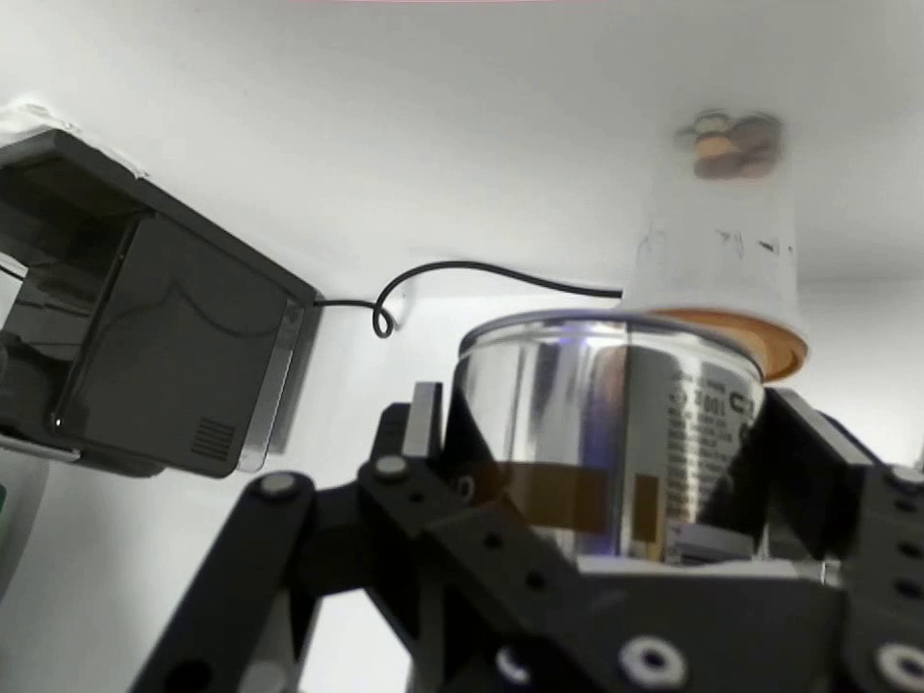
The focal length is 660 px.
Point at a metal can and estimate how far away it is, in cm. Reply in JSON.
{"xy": [606, 397], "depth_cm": 13.5}
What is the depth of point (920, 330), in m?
0.486
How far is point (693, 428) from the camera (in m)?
0.135
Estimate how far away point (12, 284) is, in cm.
100.4
